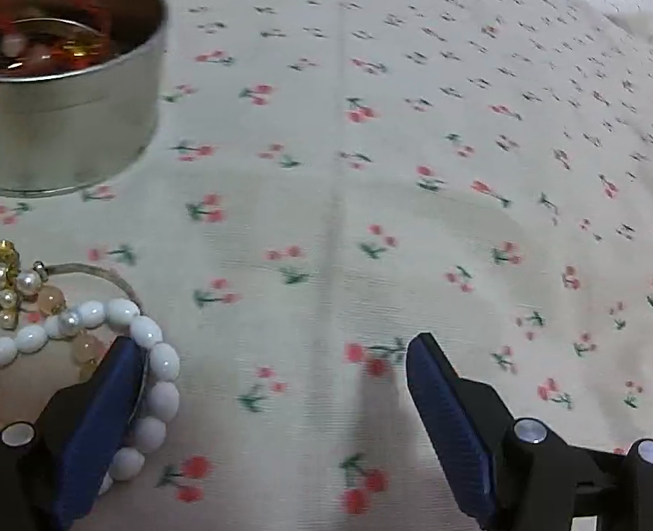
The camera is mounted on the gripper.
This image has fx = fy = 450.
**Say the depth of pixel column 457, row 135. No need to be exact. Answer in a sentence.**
In this image, the depth of pixel column 457, row 135 is roughly 8 inches.

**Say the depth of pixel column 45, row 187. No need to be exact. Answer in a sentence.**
In this image, the depth of pixel column 45, row 187 is roughly 5 inches.

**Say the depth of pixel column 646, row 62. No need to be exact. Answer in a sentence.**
In this image, the depth of pixel column 646, row 62 is roughly 16 inches.

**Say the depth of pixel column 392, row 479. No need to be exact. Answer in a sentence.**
In this image, the depth of pixel column 392, row 479 is roughly 4 inches.

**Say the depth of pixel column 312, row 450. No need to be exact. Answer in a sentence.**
In this image, the depth of pixel column 312, row 450 is roughly 4 inches.

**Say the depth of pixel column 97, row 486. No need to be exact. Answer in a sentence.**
In this image, the depth of pixel column 97, row 486 is roughly 3 inches.

